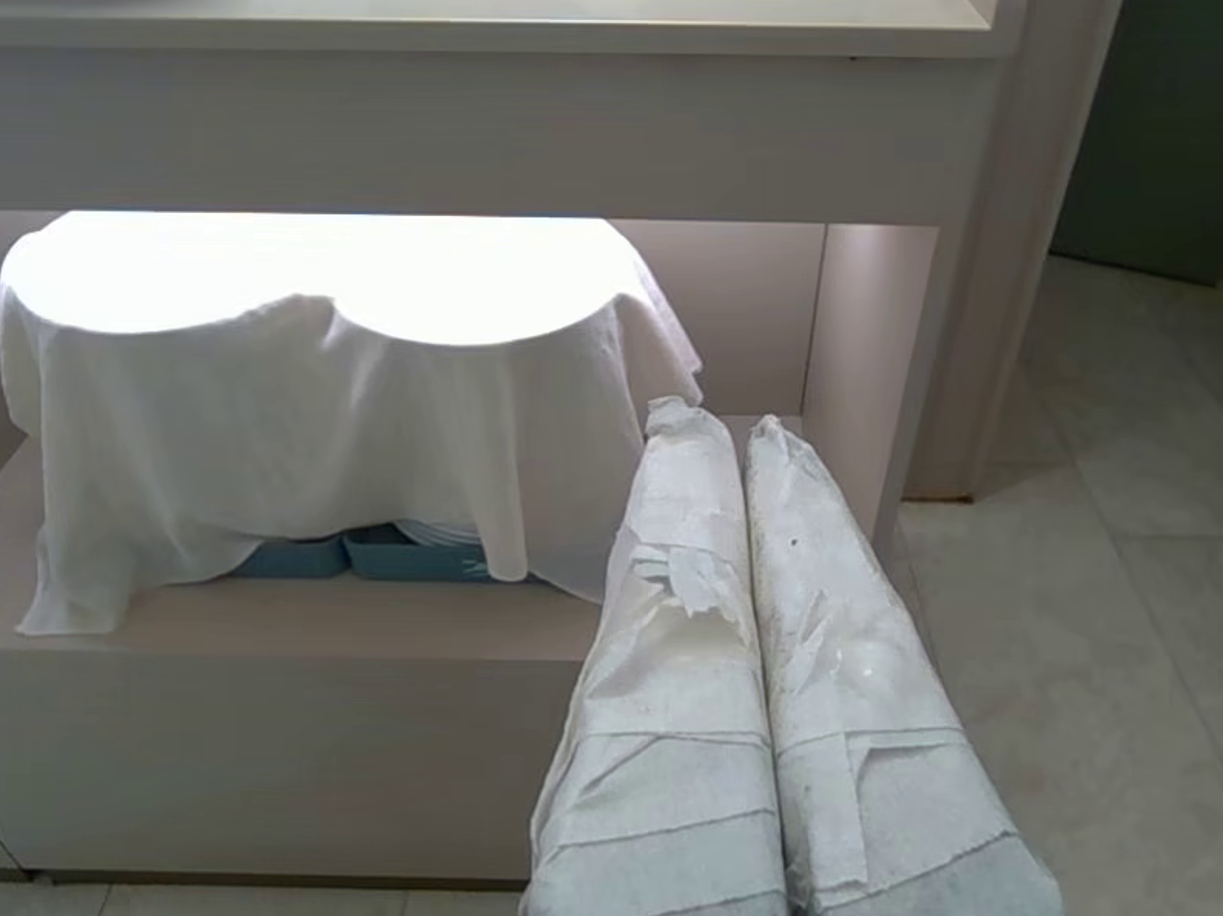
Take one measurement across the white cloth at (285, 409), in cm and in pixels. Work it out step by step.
Actual span ~ 57.4 cm
Endpoints: (18, 427), (694, 382)
Span in the image = sqrt((694 - 18)**2 + (427 - 382)**2) = 677 px
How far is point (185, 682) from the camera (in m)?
0.860
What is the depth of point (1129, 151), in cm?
198.8
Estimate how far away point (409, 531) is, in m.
0.866
